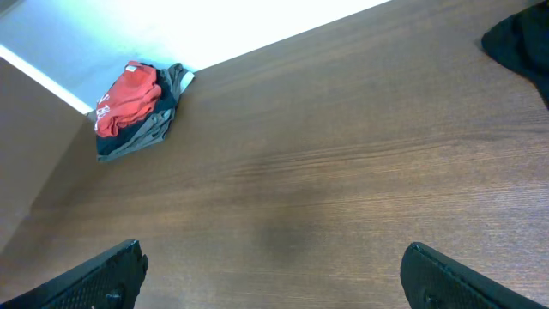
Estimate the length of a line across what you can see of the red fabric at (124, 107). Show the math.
Physical span ≈ 23.5 cm
Opposite edges: (102, 137), (154, 68)
Apparent span = √((154 - 102)² + (137 - 68)²) = 86 px
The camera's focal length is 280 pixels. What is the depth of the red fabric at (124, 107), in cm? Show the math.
Depth = focal length · physical span / apparent span = 280 · 23.5 / 86 = 76.5 cm
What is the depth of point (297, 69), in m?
0.64
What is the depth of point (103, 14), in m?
0.74
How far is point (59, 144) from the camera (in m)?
1.00
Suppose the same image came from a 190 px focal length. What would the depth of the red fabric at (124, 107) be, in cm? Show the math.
Depth = focal length · physical span / apparent span = 190 · 23.5 / 86 = 51.9 cm
